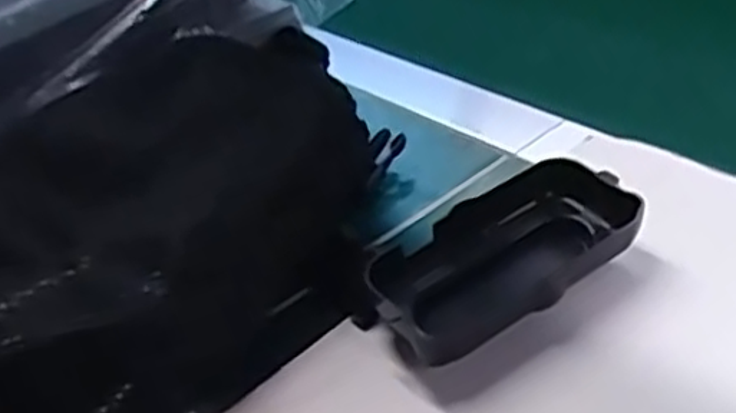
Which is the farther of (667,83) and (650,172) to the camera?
(667,83)

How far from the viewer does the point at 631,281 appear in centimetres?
34.5

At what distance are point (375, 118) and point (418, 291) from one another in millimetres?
116

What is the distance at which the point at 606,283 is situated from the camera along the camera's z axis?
0.343 m

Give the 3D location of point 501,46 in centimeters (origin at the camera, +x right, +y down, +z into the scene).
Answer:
(14.8, -17.6, 99.1)

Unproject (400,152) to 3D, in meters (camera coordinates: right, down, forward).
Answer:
(0.016, -0.026, 0.440)

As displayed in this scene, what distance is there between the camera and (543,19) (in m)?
0.947

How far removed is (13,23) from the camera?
40.8cm

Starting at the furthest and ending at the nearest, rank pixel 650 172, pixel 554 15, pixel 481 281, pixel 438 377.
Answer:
pixel 554 15, pixel 650 172, pixel 481 281, pixel 438 377

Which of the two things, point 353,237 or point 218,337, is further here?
point 353,237

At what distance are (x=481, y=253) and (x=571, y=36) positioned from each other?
0.674 metres

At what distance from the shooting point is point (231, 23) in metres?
0.479

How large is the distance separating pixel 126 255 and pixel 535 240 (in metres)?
0.160

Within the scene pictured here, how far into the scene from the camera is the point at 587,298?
0.336 metres

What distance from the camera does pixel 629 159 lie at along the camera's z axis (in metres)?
0.404

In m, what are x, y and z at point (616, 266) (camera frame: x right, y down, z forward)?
(0.098, 0.023, 0.349)

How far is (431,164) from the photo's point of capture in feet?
1.467

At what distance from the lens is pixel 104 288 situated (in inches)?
12.76

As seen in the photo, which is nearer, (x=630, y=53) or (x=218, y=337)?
(x=218, y=337)

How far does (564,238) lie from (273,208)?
120 mm

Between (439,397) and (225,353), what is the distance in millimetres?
84

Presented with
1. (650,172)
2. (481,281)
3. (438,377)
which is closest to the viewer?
(438,377)

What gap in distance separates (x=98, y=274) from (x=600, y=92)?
805mm
